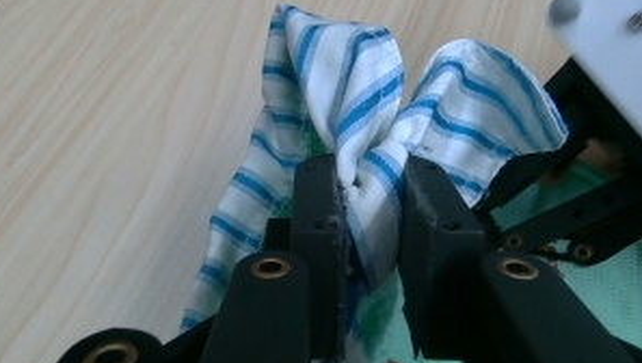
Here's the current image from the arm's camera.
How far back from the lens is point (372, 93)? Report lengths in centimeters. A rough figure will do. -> About 10 cm
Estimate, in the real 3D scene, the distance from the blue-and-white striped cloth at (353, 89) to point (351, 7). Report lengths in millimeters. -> About 209 mm
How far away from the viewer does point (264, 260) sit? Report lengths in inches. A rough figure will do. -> About 3 in
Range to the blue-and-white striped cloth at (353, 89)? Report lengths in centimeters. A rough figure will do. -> About 9 cm
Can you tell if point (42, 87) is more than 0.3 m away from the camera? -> No
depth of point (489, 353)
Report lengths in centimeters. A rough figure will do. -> About 7 cm
